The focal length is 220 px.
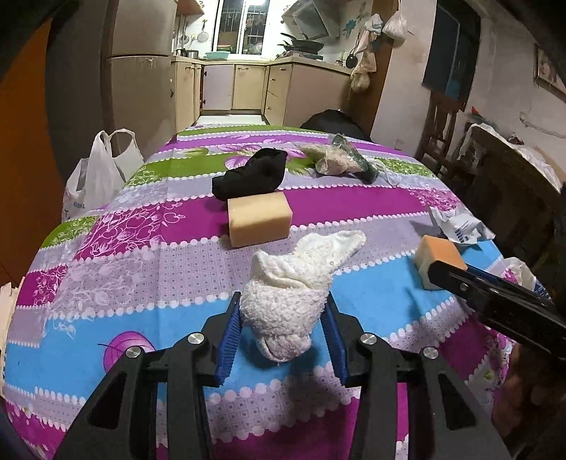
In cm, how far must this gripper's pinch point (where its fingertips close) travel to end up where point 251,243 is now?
5.9

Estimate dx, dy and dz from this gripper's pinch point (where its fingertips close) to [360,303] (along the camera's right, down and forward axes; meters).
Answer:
(0.058, 0.011, 0.017)

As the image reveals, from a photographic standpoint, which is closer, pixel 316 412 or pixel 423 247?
pixel 316 412

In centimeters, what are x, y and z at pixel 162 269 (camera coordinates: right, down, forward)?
(-9.0, 2.2, 14.5)

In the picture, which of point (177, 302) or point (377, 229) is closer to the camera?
point (177, 302)

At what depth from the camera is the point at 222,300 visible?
13.6cm

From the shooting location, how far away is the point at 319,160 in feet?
0.891

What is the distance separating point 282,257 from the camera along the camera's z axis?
10.8 cm

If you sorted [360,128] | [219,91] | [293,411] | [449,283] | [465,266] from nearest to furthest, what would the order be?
[293,411]
[449,283]
[465,266]
[360,128]
[219,91]

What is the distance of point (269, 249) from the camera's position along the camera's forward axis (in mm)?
174

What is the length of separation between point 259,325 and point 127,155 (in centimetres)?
65.9

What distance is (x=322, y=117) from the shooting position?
1.290 meters

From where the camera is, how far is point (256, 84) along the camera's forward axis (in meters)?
2.318

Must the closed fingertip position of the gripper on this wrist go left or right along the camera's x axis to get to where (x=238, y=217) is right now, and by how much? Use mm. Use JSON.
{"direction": "left", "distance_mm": 32}

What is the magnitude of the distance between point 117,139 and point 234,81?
2.509 m

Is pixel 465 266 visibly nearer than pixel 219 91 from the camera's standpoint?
Yes

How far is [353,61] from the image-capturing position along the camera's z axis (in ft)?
3.975

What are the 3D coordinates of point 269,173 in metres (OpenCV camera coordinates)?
(-0.012, -0.064, 0.198)

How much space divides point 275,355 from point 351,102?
175.0 cm

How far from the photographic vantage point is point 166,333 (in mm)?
113

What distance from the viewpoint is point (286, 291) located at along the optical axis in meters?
0.099

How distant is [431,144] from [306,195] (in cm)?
182.5

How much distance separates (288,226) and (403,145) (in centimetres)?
175.4

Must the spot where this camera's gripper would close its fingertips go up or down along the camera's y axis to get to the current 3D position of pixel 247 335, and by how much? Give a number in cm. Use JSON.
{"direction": "down", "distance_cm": 2.3}

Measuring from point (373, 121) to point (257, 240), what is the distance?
1520mm

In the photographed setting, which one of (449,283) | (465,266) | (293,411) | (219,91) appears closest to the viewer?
(293,411)

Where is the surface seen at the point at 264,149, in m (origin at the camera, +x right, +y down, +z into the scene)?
(-0.019, -0.100, 0.221)
